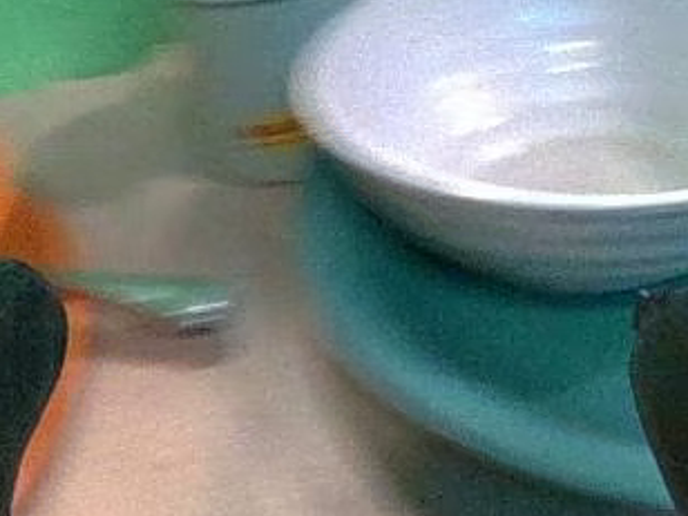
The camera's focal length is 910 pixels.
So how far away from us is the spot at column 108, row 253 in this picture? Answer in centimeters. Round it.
32 centimeters

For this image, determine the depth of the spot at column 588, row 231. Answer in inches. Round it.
8 inches

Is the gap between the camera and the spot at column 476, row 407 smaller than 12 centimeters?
no

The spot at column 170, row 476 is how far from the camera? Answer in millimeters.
238 millimeters

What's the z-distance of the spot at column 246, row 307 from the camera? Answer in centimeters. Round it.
28 centimeters

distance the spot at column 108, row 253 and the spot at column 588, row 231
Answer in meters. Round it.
0.18 meters

